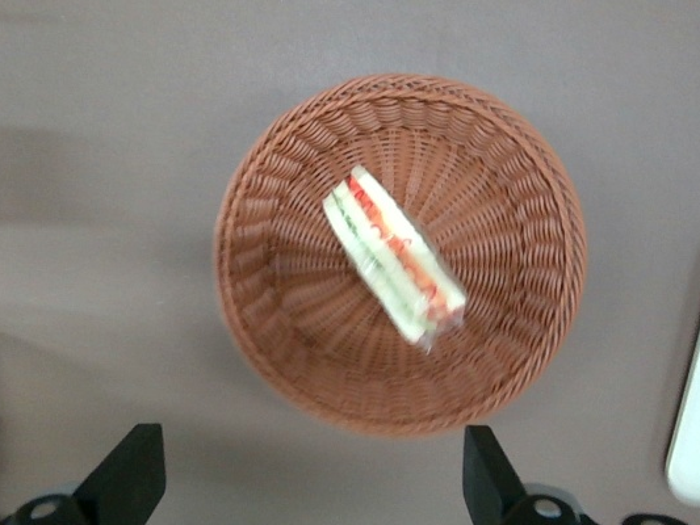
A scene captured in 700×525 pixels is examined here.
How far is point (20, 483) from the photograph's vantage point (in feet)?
1.709

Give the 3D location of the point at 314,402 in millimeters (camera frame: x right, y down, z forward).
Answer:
(-30, 119, 431)

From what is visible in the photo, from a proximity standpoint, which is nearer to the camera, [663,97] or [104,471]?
[104,471]

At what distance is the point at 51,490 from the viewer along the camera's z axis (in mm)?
520

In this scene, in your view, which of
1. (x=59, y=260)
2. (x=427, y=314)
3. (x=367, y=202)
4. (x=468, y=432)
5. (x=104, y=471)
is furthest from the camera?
(x=59, y=260)

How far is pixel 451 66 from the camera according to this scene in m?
0.421

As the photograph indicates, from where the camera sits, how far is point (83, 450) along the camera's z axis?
51.0 cm

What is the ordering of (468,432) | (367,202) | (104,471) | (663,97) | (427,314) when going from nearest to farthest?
(104,471) → (468,432) → (427,314) → (367,202) → (663,97)

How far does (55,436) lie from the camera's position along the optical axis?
1.666ft

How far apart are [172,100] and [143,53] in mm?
44

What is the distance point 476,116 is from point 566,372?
252 millimetres

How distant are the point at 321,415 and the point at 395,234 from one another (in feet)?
0.565

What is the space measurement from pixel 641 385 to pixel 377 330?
0.830ft

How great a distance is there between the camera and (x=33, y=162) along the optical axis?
45.5 centimetres

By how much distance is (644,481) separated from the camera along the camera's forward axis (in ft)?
1.593

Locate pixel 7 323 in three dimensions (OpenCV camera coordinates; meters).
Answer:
(-0.328, 0.058, 0.487)

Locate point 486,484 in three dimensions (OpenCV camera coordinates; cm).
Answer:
(3.2, 5.3, 11.9)

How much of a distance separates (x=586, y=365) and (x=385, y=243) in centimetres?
24.5

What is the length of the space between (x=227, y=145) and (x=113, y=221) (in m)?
0.127

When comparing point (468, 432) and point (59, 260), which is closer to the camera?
point (468, 432)

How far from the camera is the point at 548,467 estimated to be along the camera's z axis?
488 millimetres

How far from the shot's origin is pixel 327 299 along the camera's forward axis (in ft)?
1.484

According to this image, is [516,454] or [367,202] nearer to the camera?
[367,202]
